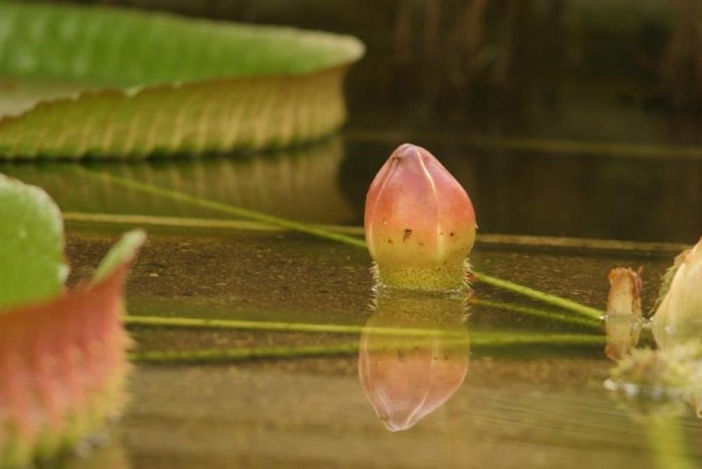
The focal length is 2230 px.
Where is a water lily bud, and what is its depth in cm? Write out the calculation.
Pixel: (418, 223)
Opposite edges: (406, 143), (430, 289)
Size in pixels = √((430 - 406)² + (289 - 143)²) = 148 px
Real size ≈ 11.6 cm
Depth = focal length × real size / size in pixels = 2230 × 11.6 / 148 = 174.8 cm
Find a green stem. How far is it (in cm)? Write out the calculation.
Pixel: (334, 238)
Opposite edges: (86, 171), (602, 312)
Size in pixels = √((602 - 86)² + (312 - 171)²) = 535 px
Real size ≈ 51.5 cm
Depth = focal length × real size / size in pixels = 2230 × 51.5 / 535 = 214.7 cm
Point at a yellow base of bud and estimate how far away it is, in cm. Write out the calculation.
Pixel: (423, 277)
Opposite edges: (374, 276), (467, 277)
Size in pixels = √((467 - 374)² + (277 - 276)²) = 93 px
Real size ≈ 7.5 cm
Depth = focal length × real size / size in pixels = 2230 × 7.5 / 93 = 179.8 cm
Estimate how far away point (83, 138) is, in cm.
261.0
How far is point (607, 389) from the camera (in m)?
1.557
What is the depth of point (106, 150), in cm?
264.7
